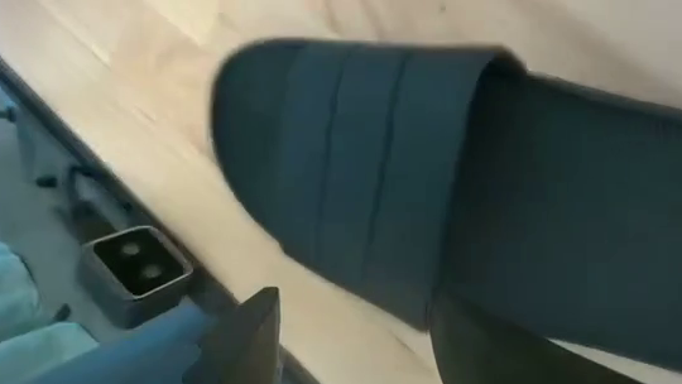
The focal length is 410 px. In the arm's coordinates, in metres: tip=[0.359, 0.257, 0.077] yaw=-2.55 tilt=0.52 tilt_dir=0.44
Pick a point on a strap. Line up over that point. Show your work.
Strap: at (350, 164)
Going straight down, the gripper lands at: (400, 263)
Offset right in the picture ≈ -0.020 m
Offset up in the picture ≈ 0.031 m
Picture right, in the arm's axes = (cos(yaw), sin(yaw)) = (cos(-2.55), sin(-2.55)) = (-0.830, -0.558)
Picture up, in the arm's axes = (-sin(yaw), cos(yaw)) = (0.558, -0.830)
Move = offset right · picture right + offset up · picture up = -0.020 · (-0.830, -0.558) + 0.031 · (0.558, -0.830) = (0.034, -0.015) m
Target = tip + move = (0.359, 0.257) + (0.034, -0.015) = (0.393, 0.242) m
Length of the move = √(0.034² + (-0.015)²) = 0.037 m
Already lined up (within 0.02 m)? 0.037 ≥ 0.02, so no
